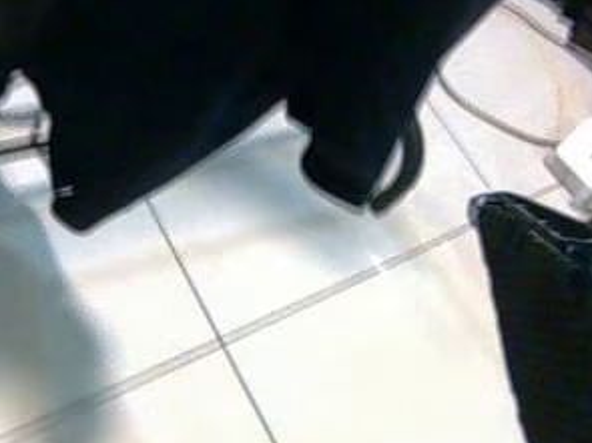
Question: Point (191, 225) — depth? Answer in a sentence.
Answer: The depth of point (191, 225) is 1036 mm.

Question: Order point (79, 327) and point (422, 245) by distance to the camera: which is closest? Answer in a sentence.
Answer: Of point (79, 327) and point (422, 245), the one in front from the camera's view is point (79, 327).

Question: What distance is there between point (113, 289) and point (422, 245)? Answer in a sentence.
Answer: The actual distance between point (113, 289) and point (422, 245) is close to 478 mm.

